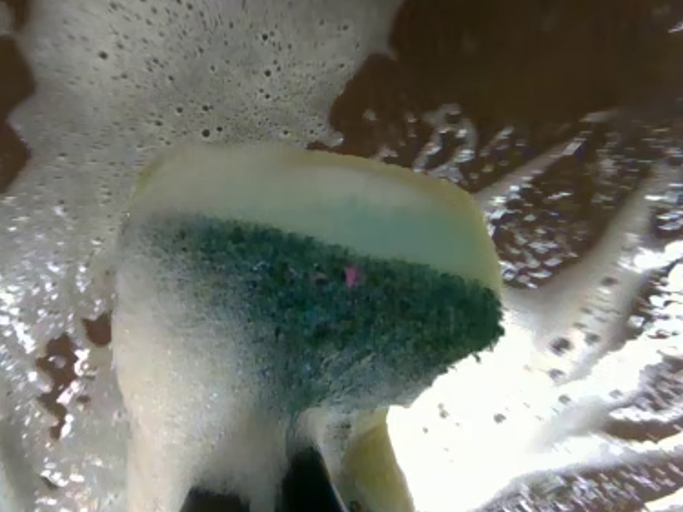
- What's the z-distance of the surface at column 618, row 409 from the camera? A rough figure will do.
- Approximately 19 cm
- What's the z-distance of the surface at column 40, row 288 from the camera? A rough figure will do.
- Approximately 15 cm
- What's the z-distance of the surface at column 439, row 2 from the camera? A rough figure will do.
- Approximately 13 cm
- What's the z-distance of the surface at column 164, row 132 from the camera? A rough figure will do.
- Approximately 13 cm
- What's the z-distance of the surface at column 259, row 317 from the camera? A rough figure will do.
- Approximately 8 cm
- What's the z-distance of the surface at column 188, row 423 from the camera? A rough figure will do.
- Approximately 9 cm
